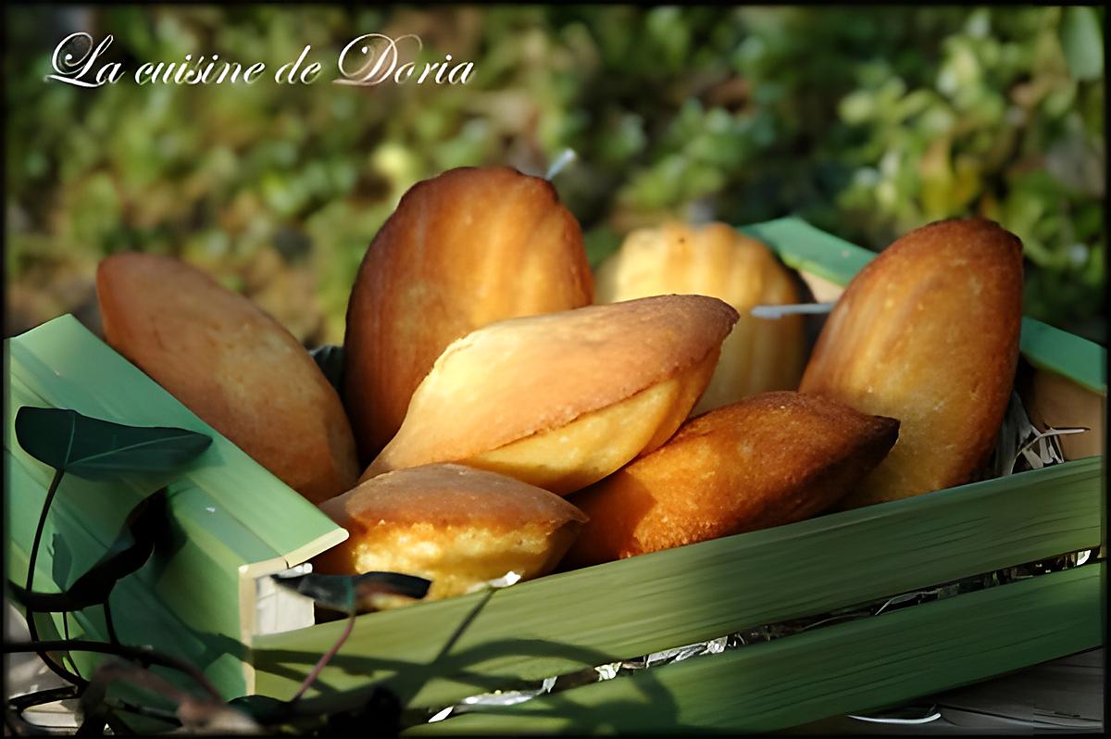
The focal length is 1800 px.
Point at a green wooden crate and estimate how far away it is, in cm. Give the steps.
Location: (612, 593)
Endpoints: (13, 561), (1094, 577)
Span in the image = sqrt((1094 - 13)^2 + (577 - 561)^2) = 1081 px
Real span: about 18.2 cm
Depth = focal length * real span / span in the image = 1800 * 18.2 / 1081 = 30.3 cm
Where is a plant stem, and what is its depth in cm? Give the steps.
Location: (31, 584)
Endpoints: (51, 671), (56, 471)
Span in the image = sqrt((56 - 51)^2 + (671 - 471)^2) = 200 px
Real span: about 3.6 cm
Depth = focal length * real span / span in the image = 1800 * 3.6 / 200 = 32.4 cm
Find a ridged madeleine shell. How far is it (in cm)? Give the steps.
Location: (555, 376)
Endpoints: (365, 476), (734, 316)
Span in the image = sqrt((734 - 365)^2 + (476 - 316)^2) = 402 px
Real span: about 7.1 cm
Depth = focal length * real span / span in the image = 1800 * 7.1 / 402 = 31.8 cm
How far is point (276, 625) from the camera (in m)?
0.276
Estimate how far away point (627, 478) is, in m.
0.320
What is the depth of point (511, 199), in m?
0.371
